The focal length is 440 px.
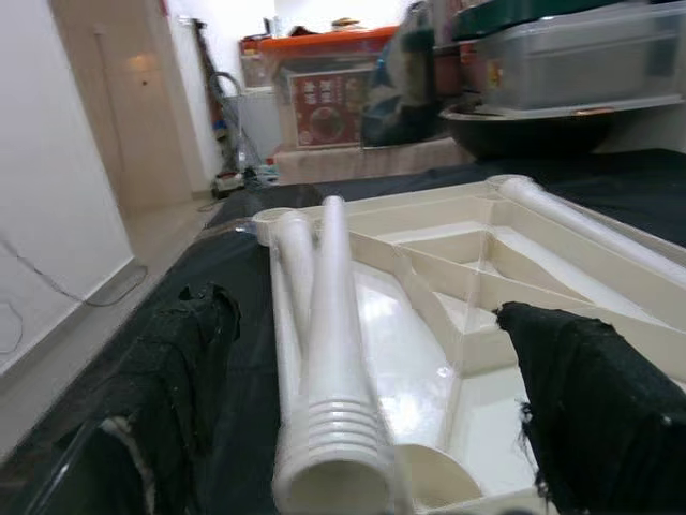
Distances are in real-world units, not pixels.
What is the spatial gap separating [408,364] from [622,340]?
218 millimetres

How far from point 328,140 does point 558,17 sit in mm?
548

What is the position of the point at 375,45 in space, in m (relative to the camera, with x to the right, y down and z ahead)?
(0.067, -0.483, 0.988)

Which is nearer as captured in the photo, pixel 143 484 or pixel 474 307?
pixel 143 484

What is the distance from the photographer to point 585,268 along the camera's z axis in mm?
390

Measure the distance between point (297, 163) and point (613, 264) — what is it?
0.823m

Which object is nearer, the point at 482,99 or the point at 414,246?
the point at 414,246

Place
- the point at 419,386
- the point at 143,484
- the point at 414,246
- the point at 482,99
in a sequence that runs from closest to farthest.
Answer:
the point at 143,484 < the point at 419,386 < the point at 414,246 < the point at 482,99

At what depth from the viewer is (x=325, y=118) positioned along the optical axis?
1.053m

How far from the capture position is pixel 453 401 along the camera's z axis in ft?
0.823

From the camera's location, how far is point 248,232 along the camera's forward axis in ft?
1.919

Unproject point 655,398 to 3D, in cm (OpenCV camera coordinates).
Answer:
(4.4, 2.0, 6.2)

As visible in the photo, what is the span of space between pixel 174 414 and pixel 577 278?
385 millimetres

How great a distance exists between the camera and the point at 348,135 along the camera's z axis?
1.070m

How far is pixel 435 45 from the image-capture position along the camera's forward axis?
1018mm

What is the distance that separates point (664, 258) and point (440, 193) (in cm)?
25.5

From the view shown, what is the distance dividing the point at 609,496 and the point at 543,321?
3.1 centimetres

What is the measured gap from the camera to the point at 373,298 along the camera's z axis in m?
0.371

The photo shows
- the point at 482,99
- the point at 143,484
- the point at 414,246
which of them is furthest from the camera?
the point at 482,99

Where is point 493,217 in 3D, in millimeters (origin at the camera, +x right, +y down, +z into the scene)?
(172, -50, 512)

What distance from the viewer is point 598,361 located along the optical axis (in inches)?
2.79

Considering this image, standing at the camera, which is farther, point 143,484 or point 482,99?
point 482,99

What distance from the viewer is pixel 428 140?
3.516 feet
